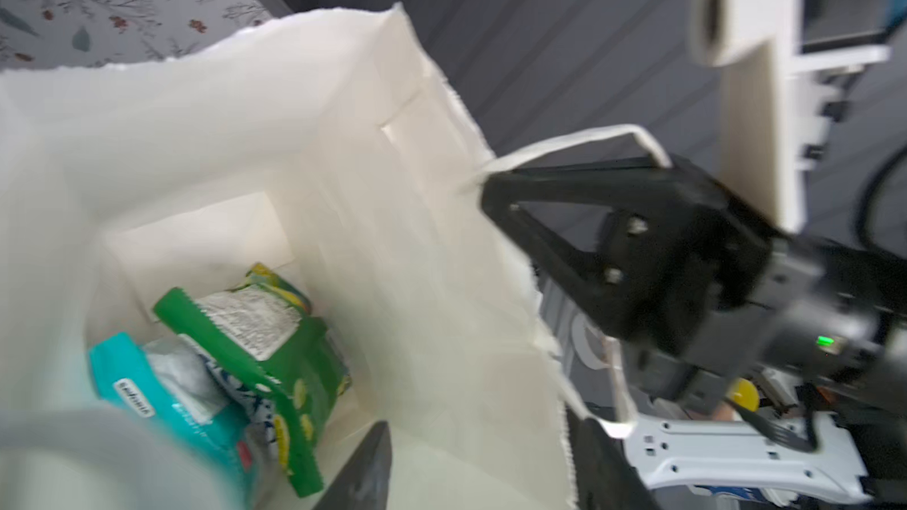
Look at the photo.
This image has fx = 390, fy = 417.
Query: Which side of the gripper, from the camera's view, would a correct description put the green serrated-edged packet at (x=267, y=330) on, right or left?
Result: left
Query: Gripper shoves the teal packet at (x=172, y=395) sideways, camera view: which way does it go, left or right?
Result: left
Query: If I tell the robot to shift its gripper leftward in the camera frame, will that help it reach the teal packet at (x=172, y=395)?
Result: yes
